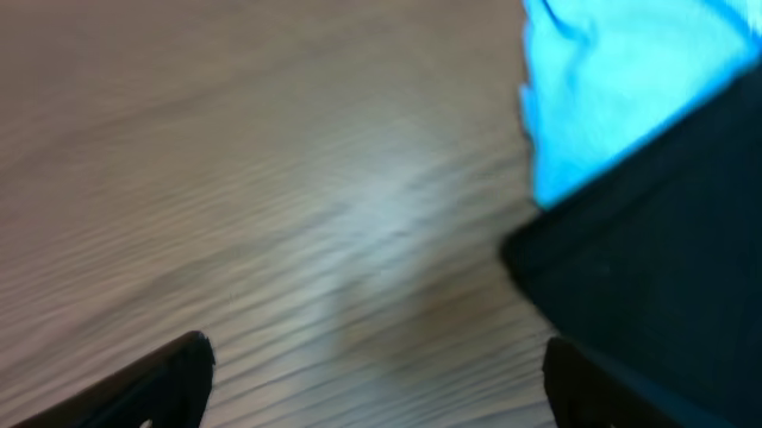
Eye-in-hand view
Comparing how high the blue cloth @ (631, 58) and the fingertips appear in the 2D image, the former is higher.
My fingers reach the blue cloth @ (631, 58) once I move 4.7 inches right, 2.4 inches up and 4.9 inches forward.
